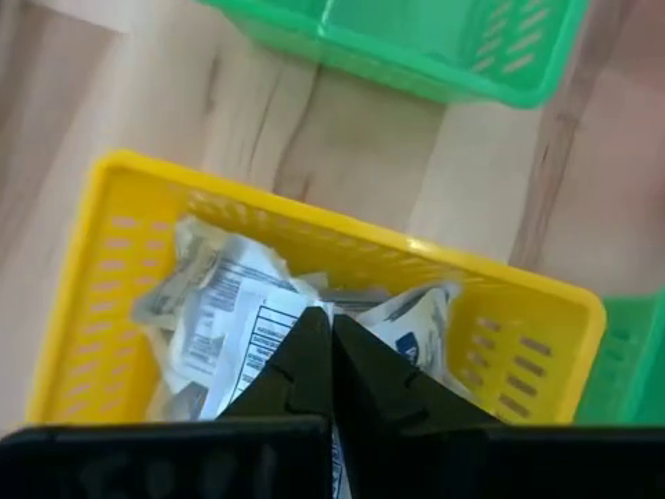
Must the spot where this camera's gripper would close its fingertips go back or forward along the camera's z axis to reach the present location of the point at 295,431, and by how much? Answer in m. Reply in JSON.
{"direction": "back", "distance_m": 0.075}

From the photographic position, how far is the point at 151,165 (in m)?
0.12

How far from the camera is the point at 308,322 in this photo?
100mm

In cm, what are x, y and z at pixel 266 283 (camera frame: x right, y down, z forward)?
(-2.2, 1.1, 14.5)

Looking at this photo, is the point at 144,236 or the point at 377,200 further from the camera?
the point at 377,200

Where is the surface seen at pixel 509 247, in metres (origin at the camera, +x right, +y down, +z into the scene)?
(0.075, -0.001, 0.198)

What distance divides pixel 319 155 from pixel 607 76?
126 mm

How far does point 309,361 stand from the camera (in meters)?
0.08

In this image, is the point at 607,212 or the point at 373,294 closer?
the point at 373,294

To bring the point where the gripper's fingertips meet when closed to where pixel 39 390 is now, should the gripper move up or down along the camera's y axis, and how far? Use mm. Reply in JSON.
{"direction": "down", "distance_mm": 22}

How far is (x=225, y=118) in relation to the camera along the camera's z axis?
0.18 meters

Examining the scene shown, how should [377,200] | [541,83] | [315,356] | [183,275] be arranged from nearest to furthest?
[315,356], [541,83], [183,275], [377,200]

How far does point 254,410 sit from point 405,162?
0.15m

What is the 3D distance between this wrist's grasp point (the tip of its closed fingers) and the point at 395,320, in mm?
47

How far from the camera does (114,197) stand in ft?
0.42

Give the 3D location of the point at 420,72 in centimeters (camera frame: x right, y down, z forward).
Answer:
(2.6, -5.3, 13.8)

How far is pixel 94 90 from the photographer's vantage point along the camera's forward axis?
0.575 feet

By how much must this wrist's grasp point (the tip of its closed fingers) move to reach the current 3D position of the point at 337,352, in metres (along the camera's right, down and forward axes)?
(0.000, 0.000, -0.023)

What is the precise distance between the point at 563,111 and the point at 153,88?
172mm

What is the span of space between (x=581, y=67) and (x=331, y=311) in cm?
15.3

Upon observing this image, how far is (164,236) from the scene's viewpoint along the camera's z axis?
0.17 metres

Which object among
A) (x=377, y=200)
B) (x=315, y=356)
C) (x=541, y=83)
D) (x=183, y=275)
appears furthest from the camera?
(x=377, y=200)

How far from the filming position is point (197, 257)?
164 millimetres

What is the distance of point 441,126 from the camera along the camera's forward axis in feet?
0.63

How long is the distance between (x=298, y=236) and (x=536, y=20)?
0.10m

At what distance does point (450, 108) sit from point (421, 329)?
94mm
